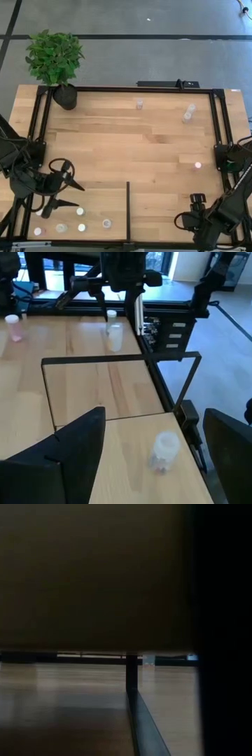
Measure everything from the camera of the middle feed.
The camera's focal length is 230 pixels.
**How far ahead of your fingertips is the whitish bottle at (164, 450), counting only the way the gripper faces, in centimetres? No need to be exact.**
14 cm

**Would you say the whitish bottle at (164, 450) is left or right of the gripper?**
right

